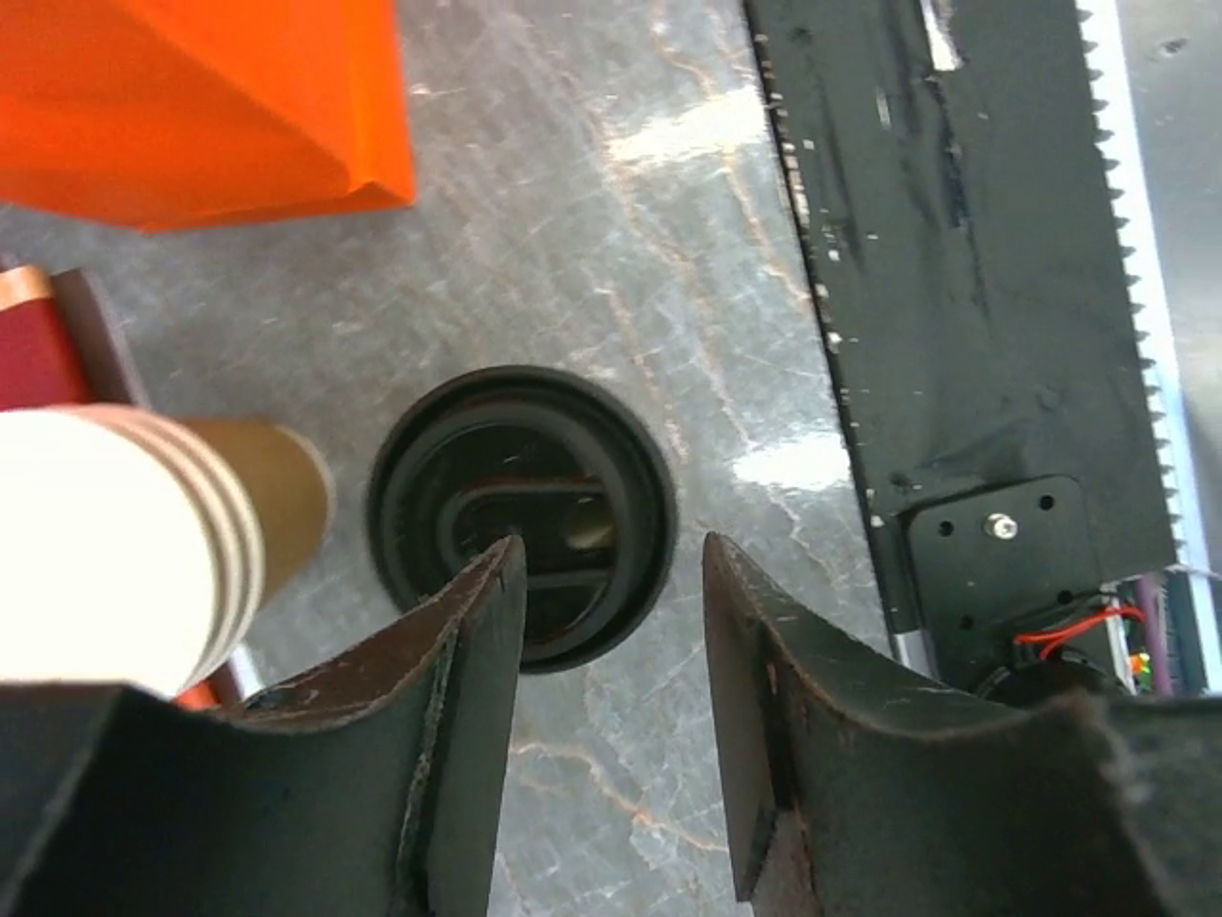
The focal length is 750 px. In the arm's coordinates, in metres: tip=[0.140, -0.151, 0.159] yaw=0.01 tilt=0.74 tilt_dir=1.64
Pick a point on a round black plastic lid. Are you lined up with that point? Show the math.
Round black plastic lid: pixel (510, 449)
Going straight down, the gripper lands at: (626, 509)
Gap right in the image ≈ -0.031 m
Gap up in the image ≈ 0.015 m
Image right, in the arm's axes = (cos(yaw), sin(yaw)) = (cos(0.01), sin(0.01)) = (1.000, 0.010)
Image up, in the arm's axes = (-sin(yaw), cos(yaw)) = (-0.010, 1.000)
Move = gap right × image right + gap up × image up = -0.031 × (1.000, 0.010) + 0.015 × (-0.010, 1.000) = (-0.031, 0.015) m
New position = tip + move = (0.140, -0.151) + (-0.031, 0.015) = (0.109, -0.136) m
Distance to move = √((-0.031)² + 0.015²) = 0.034 m
Lined up (within 0.02 m)? 0.034 ≥ 0.02, so no
